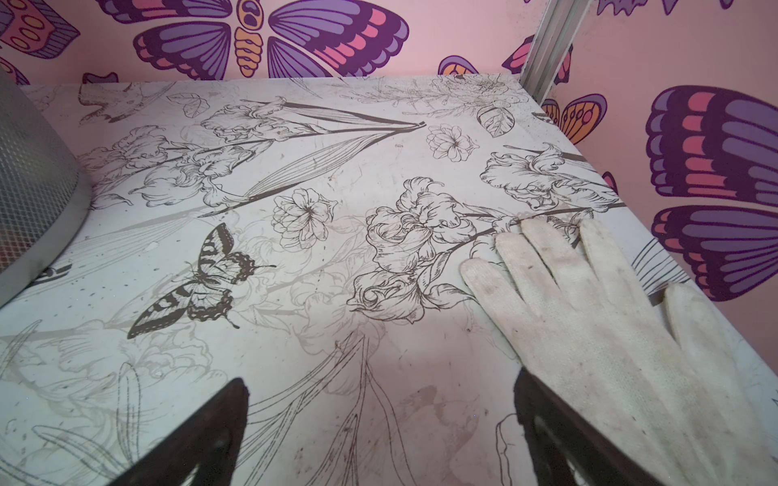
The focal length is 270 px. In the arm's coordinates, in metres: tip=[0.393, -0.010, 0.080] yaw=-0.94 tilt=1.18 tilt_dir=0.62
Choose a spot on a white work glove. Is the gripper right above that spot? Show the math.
White work glove: pixel (657, 392)
Going straight down, the gripper lands at: (380, 429)
Gap right in the picture ≈ 0.160 m
Gap up in the picture ≈ 0.017 m
Picture right, in the arm's axes = (cos(yaw), sin(yaw)) = (cos(-0.94), sin(-0.94)) = (0.590, -0.808)
Picture up, in the arm's axes = (-sin(yaw), cos(yaw)) = (0.808, 0.590)
Move = gap right · picture right + gap up · picture up = 0.160 · (0.590, -0.808) + 0.017 · (0.808, 0.590) = (0.108, -0.119) m
New position = tip + move = (0.393, -0.010) + (0.108, -0.119) = (0.501, -0.129) m
Distance to move = √(0.108² + (-0.119)²) = 0.161 m
Lined up (within 0.02 m)? 0.161 ≥ 0.02, so no
